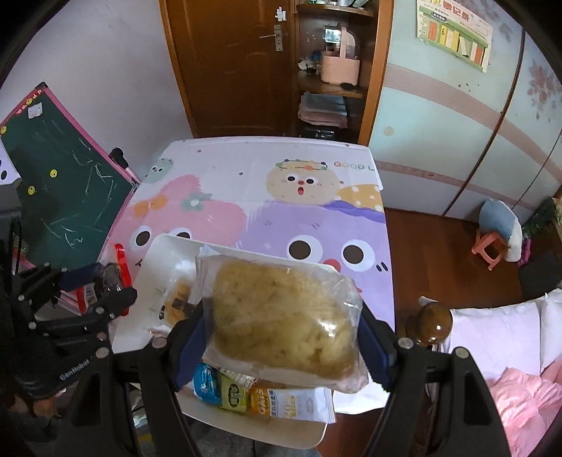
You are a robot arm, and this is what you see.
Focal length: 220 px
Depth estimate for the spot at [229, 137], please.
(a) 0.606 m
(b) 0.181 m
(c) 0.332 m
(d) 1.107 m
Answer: a
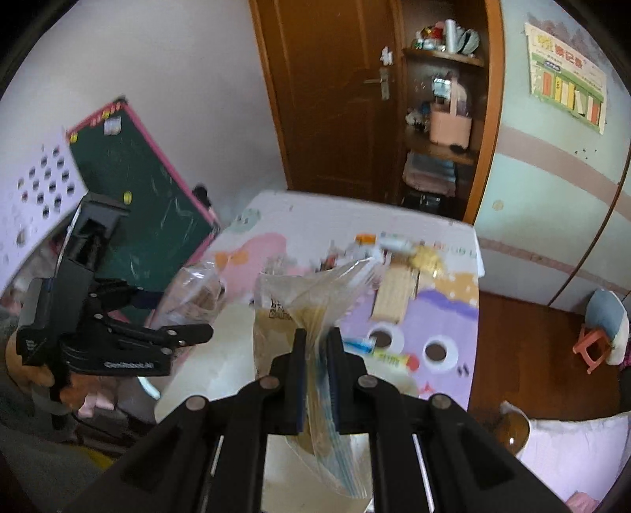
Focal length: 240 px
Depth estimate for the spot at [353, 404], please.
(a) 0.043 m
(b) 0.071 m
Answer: b
